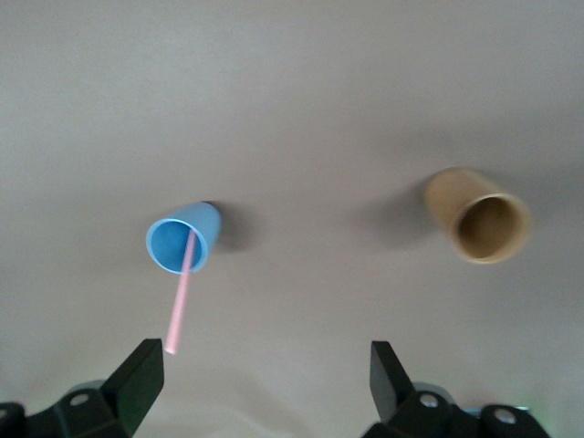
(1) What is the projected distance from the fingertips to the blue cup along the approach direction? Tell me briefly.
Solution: About 339 mm along the axis.
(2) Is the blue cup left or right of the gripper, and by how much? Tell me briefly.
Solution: Roughly 165 mm to the left.
